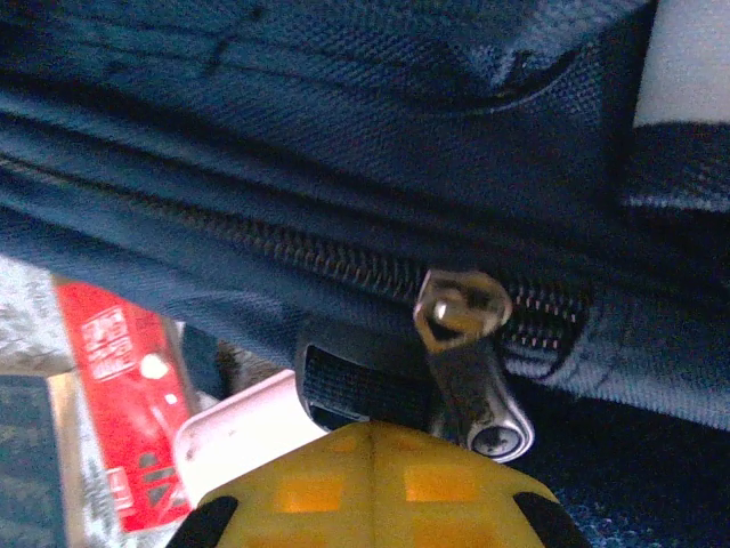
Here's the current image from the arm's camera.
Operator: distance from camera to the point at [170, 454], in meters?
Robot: 0.23 m
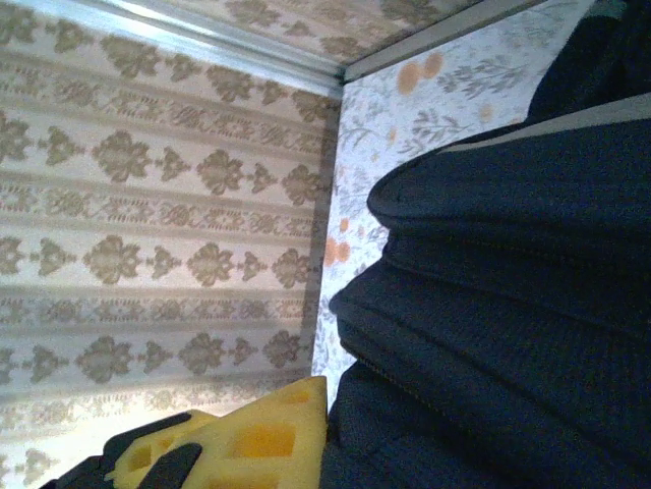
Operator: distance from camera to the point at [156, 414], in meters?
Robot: 0.60 m
